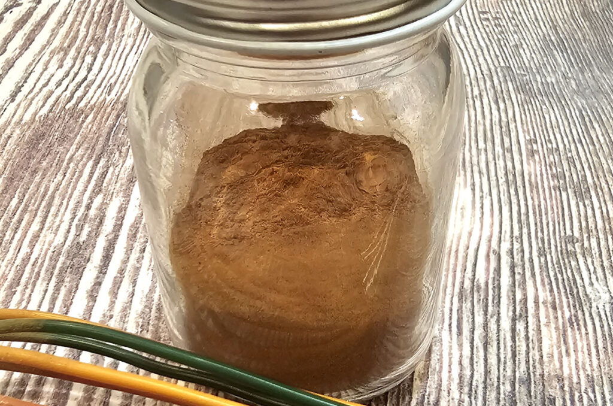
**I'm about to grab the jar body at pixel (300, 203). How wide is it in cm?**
Around 6.8 centimeters, I'd say.

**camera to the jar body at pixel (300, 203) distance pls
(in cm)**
I'd say 20.2 centimeters.

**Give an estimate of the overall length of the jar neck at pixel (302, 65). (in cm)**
It's 5.3 centimeters long.

